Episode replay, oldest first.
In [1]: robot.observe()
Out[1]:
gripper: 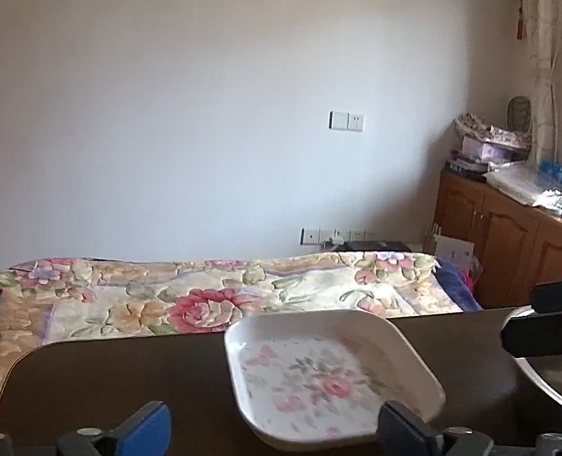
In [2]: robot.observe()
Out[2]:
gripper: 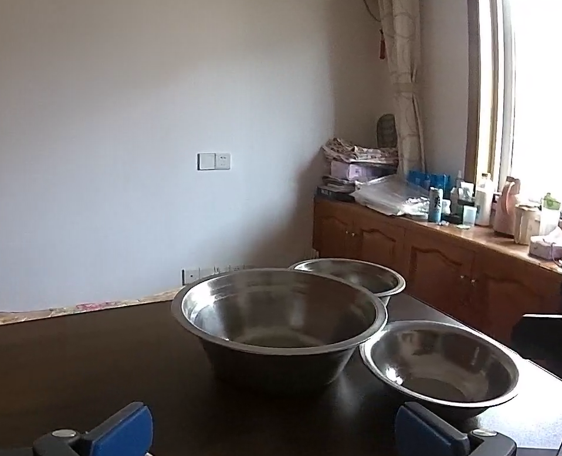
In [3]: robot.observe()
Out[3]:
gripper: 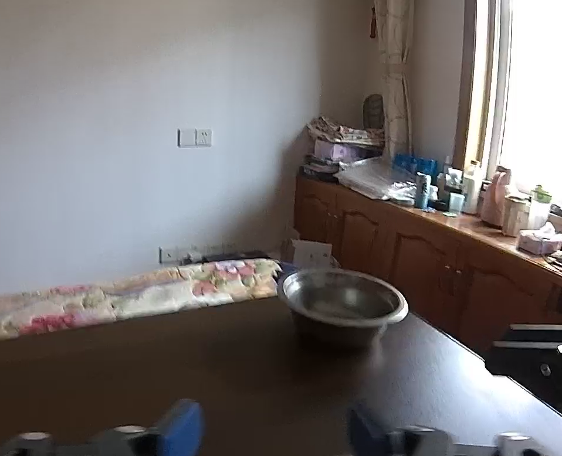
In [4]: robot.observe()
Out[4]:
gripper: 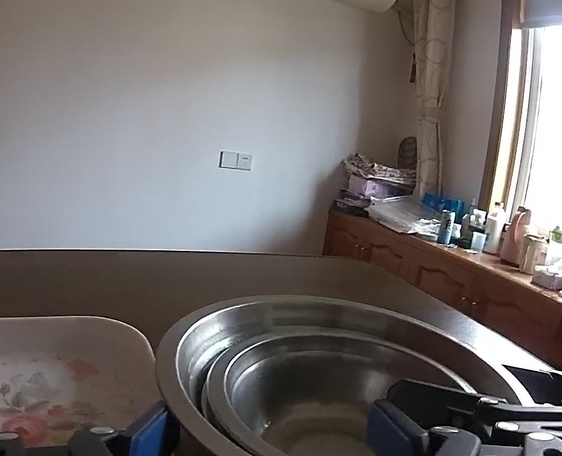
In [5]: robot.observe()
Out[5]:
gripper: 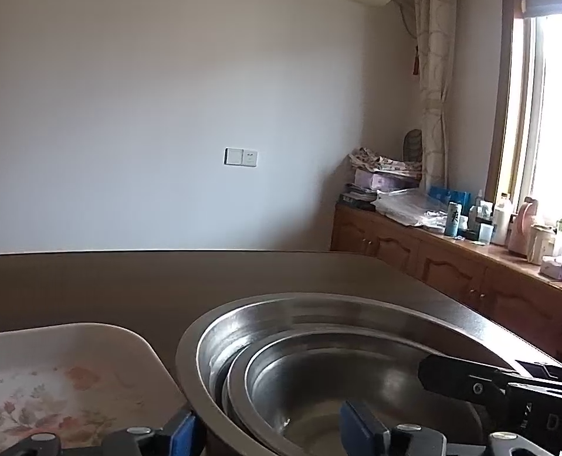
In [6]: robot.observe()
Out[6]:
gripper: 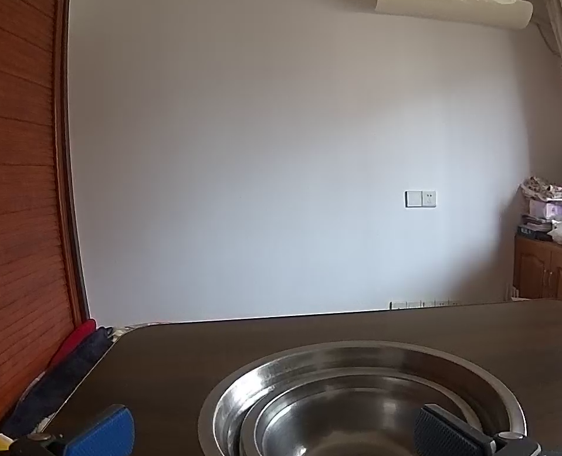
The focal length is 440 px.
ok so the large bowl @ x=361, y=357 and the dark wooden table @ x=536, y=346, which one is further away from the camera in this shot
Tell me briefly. Looks like the dark wooden table.
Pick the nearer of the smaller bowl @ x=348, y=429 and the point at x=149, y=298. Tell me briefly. The smaller bowl @ x=348, y=429, by the look of it.
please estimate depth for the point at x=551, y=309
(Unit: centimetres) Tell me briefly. Looks like 53 centimetres.
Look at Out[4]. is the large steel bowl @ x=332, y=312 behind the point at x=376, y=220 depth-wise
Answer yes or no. No.
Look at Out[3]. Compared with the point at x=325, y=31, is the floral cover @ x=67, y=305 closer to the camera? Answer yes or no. Yes.
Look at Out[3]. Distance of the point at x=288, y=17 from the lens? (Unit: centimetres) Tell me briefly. About 206 centimetres.
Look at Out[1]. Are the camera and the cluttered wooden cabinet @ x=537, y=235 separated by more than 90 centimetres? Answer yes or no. Yes.
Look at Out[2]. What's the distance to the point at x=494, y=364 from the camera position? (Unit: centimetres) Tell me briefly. The camera is 30 centimetres from the point at x=494, y=364.
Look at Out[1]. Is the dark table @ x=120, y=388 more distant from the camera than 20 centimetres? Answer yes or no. Yes.
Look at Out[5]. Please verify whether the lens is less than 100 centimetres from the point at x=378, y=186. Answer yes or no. No.
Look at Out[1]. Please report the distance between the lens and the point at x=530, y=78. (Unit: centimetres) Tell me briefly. The camera is 184 centimetres from the point at x=530, y=78.
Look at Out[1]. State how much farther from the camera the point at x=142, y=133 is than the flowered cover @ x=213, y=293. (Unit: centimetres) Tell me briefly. That's about 67 centimetres.
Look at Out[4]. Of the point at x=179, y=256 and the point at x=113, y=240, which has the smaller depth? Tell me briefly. Pretty sure it's the point at x=179, y=256.
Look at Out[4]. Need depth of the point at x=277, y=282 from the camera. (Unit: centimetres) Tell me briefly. Close to 45 centimetres.
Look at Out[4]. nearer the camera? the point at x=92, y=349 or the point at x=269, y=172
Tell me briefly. The closer one is the point at x=92, y=349.
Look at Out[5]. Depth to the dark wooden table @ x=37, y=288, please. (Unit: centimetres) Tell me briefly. Roughly 34 centimetres.
